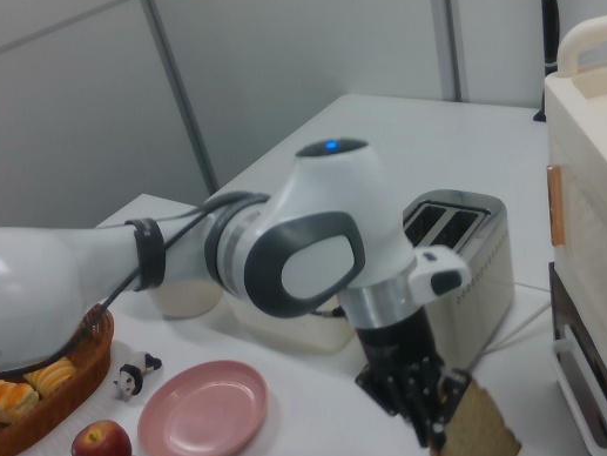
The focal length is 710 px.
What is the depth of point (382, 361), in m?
0.708
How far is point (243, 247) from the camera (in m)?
0.612
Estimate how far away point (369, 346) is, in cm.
71.0
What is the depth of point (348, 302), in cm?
68.5
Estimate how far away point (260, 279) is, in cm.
59.9
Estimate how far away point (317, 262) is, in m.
0.607
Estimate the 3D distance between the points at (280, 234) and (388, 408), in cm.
28.1
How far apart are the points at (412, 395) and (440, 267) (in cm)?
14.7
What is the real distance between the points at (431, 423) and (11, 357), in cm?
43.5
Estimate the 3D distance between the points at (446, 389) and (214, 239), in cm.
28.1
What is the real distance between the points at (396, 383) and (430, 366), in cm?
4.8
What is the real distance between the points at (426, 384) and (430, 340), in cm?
5.1
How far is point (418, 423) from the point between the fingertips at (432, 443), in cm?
3.2
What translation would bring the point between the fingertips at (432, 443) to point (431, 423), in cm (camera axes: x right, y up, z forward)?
-0.7, 3.1, -3.4
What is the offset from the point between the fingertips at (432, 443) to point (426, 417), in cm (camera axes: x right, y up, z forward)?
-1.2, 3.8, -3.5
